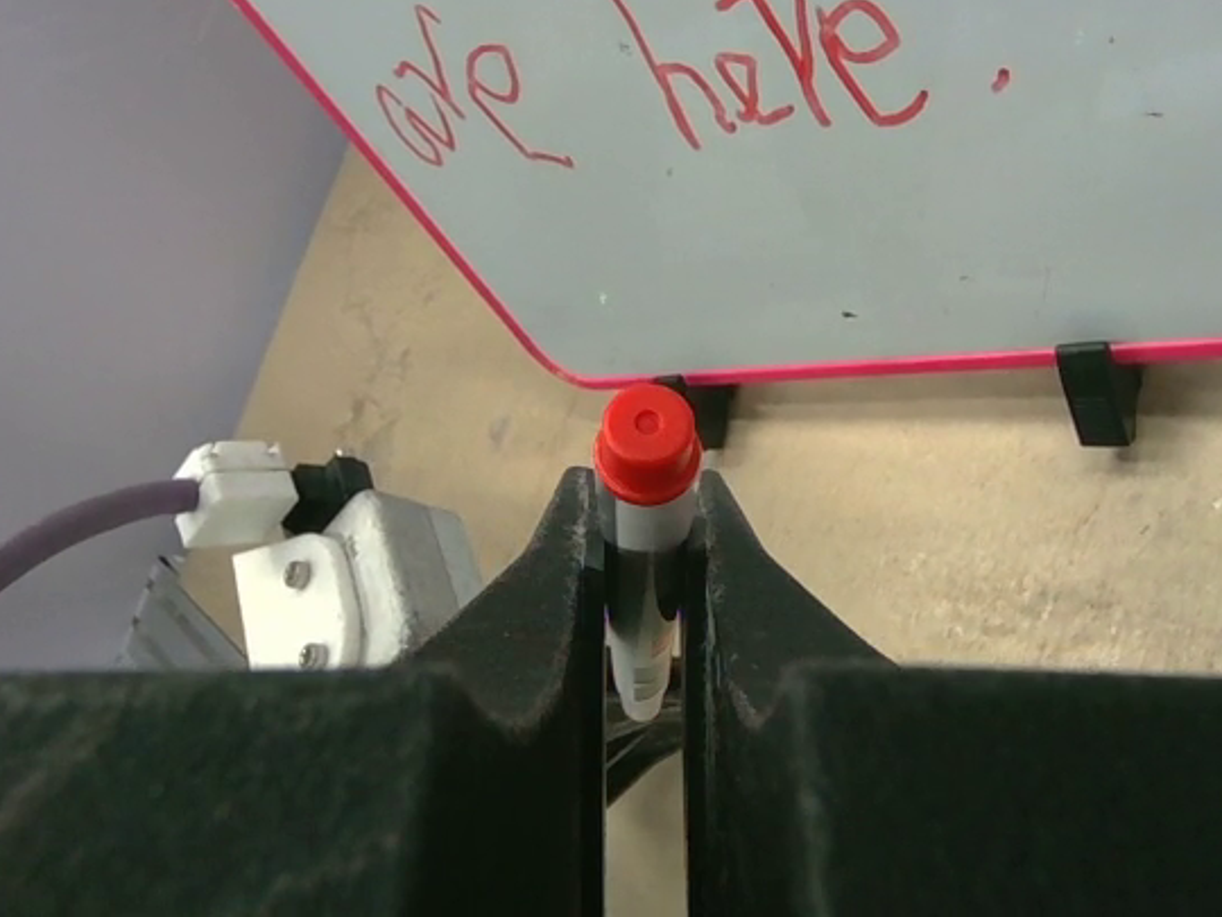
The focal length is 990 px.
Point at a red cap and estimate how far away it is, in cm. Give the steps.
Pixel: (643, 442)
Edges: (647, 386), (647, 503)
Size in pixels = 503 − 386 = 117 px
Physical size ≈ 1.3 cm
Depth = focal length × physical size ÷ size in pixels = 990 × 1.3 ÷ 117 = 11.0 cm
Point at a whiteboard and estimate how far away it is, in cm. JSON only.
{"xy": [818, 100], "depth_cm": 24.1}
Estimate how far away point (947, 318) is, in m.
0.28
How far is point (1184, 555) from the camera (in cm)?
24.9
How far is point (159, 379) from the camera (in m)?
0.71
